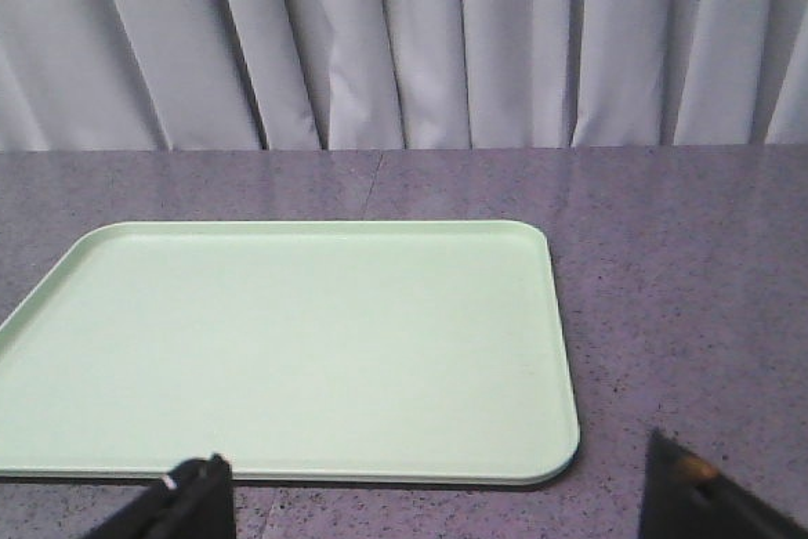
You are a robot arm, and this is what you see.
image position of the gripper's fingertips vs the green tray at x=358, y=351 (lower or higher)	lower
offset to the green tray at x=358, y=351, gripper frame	left by 0.045 m; down by 0.106 m; forward by 0.307 m
